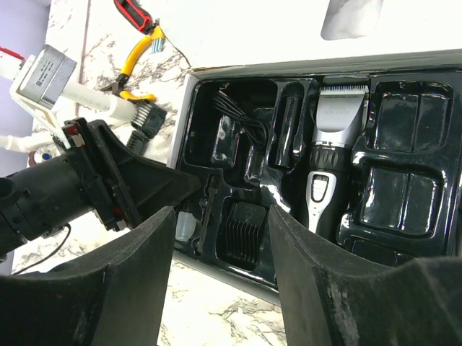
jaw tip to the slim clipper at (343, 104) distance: 16 centimeters
